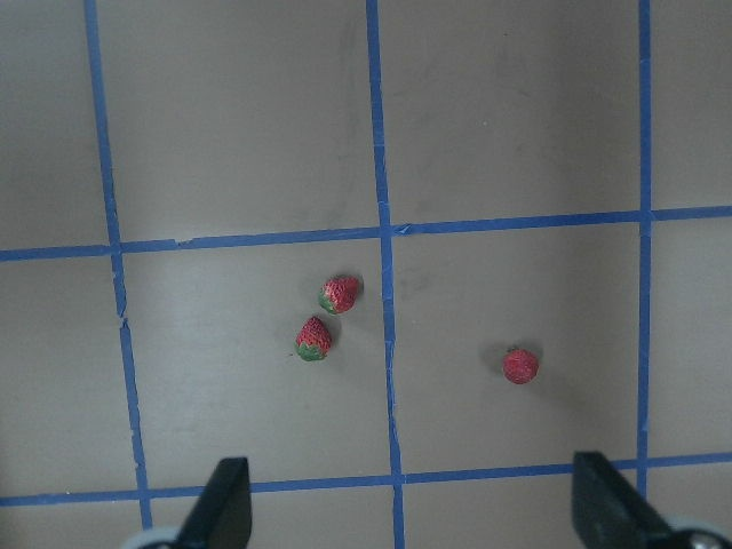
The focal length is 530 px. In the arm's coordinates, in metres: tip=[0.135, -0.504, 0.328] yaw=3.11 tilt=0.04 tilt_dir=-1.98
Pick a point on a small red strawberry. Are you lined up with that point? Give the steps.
Small red strawberry: pixel (313, 340)
Going straight down, the gripper lands at: (379, 316)
Error right in the image ≈ -0.058 m
Error up in the image ≈ -0.015 m
Image right, in the arm's axes = (cos(yaw), sin(yaw)) = (cos(3.11), sin(3.11)) = (-1.000, 0.032)
Image up, in the arm's axes = (-sin(yaw), cos(yaw)) = (-0.032, -1.000)
Move = error right · image right + error up · image up = -0.058 · (-1.000, 0.032) + (-0.015) · (-0.032, -1.000) = (0.058, 0.013) m
Target = tip + move = (0.135, -0.504) + (0.058, 0.013) = (0.193, -0.491) m
Distance to move = √(0.058² + 0.013²) = 0.059 m
Lined up (within 0.02 m)? 0.059 ≥ 0.02, so no
